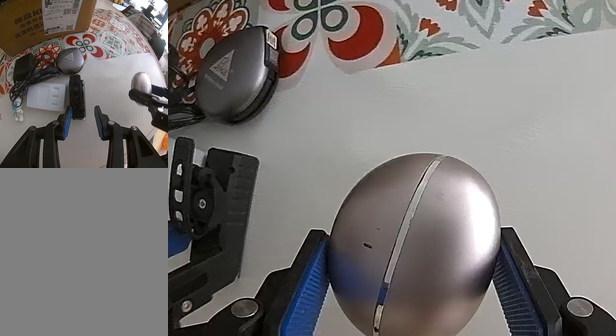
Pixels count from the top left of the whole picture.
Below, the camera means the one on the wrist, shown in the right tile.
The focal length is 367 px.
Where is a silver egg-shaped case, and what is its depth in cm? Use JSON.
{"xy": [413, 253], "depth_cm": 9.5}
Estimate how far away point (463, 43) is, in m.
0.18
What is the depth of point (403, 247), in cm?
9.6
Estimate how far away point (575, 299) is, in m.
0.08
